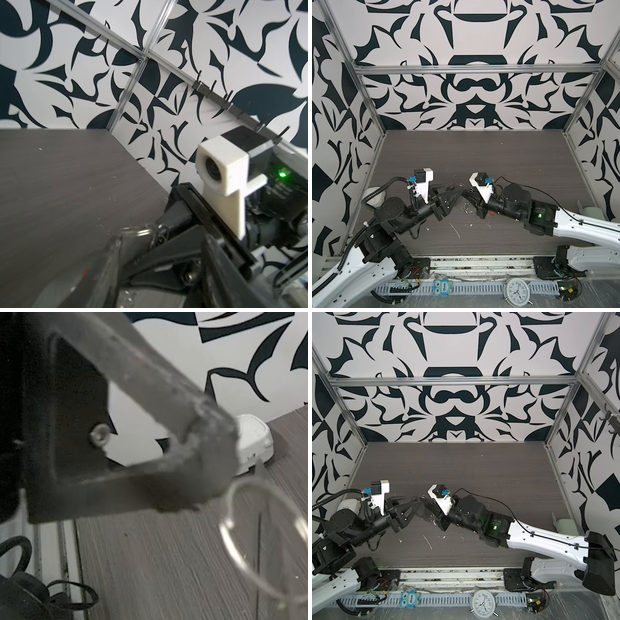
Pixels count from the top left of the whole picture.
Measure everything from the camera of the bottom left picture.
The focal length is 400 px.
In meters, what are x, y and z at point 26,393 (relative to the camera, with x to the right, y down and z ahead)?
(-0.034, -0.020, 0.135)

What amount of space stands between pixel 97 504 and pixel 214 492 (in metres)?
0.041

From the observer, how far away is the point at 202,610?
0.441m

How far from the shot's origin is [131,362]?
9.9 cm

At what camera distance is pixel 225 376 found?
0.666m

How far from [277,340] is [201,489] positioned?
2.050 feet

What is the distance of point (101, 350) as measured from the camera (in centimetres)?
10.7

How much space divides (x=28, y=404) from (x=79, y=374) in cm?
1.7

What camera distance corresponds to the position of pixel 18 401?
0.458ft

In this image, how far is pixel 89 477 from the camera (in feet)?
0.409

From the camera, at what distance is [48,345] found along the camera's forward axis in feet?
0.407

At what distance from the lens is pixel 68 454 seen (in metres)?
0.131

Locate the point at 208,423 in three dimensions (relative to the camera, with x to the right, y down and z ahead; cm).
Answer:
(1.1, -0.8, 8.5)

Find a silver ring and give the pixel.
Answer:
(270, 546)

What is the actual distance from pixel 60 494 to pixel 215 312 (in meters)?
0.538
